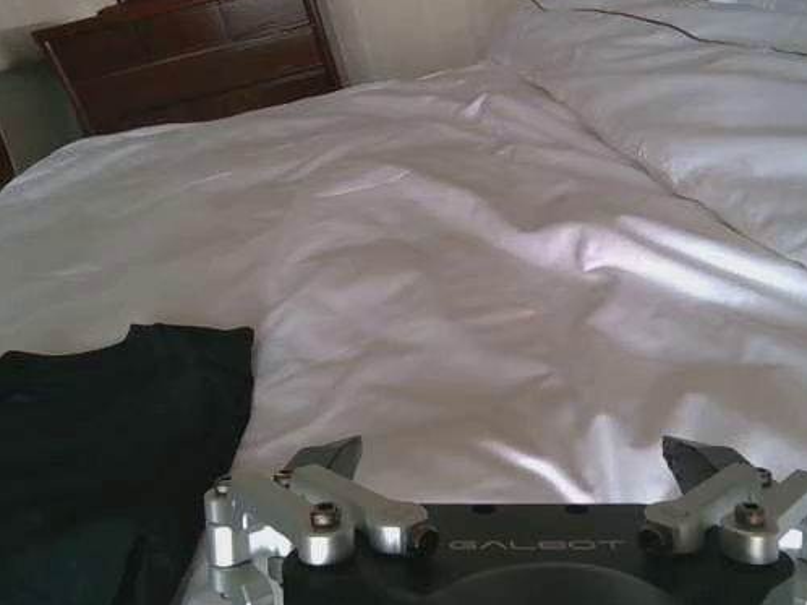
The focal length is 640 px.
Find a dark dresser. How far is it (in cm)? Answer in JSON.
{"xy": [222, 47], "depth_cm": 274.0}
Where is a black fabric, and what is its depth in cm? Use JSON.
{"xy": [99, 448], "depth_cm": 47.8}
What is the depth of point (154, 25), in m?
2.658
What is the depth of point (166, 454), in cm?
45.6
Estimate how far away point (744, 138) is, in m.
0.538
